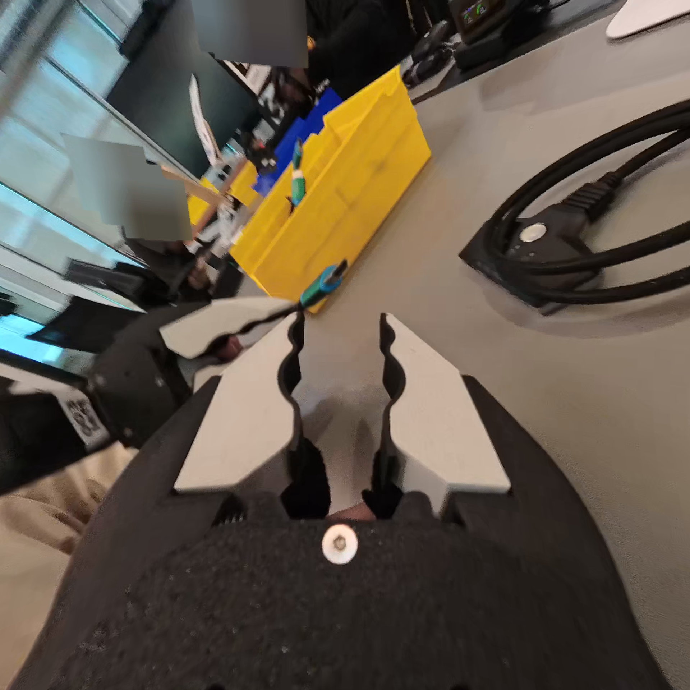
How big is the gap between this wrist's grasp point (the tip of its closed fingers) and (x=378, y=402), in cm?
11.6

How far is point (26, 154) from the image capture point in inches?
140.87

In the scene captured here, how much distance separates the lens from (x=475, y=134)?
33.8 centimetres

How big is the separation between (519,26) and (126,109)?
149.30 inches

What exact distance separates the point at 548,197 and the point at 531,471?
245 millimetres

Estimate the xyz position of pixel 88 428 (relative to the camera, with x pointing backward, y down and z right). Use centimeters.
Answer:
(-17.8, 5.1, -15.8)

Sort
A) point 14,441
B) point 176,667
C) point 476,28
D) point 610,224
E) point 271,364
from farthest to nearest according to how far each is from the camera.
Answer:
point 476,28, point 610,224, point 14,441, point 271,364, point 176,667

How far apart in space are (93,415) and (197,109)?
2.39 m

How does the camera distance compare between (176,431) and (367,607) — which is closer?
(367,607)

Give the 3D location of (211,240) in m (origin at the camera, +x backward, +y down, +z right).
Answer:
(-1.992, -0.716, -0.916)

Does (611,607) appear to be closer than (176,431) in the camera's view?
Yes

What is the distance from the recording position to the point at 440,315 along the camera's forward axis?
244 mm

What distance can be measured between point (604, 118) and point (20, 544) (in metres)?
0.59

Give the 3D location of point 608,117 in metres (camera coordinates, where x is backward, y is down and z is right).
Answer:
(-0.224, -0.176, 0.204)

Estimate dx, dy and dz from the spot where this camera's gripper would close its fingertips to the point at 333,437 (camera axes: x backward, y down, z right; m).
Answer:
(-0.109, 0.099, -0.010)

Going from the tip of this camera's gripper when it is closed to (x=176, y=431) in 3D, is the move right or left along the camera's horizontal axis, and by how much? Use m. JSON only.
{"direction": "left", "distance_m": 0.043}

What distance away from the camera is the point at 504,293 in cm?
21.2

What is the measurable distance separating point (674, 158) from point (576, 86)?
0.15m

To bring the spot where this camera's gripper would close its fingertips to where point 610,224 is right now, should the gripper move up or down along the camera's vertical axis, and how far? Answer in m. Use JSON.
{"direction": "up", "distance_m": 0.061}

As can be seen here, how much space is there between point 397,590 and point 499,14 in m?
0.58

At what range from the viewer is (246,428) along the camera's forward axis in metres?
0.07

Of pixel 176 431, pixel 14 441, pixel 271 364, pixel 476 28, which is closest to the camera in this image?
pixel 176 431

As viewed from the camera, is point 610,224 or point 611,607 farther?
point 610,224

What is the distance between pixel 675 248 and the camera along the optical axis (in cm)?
15.4

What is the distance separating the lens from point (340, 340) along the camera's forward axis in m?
0.33

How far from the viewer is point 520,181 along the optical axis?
25.4cm

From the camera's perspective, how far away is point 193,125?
296.0 centimetres
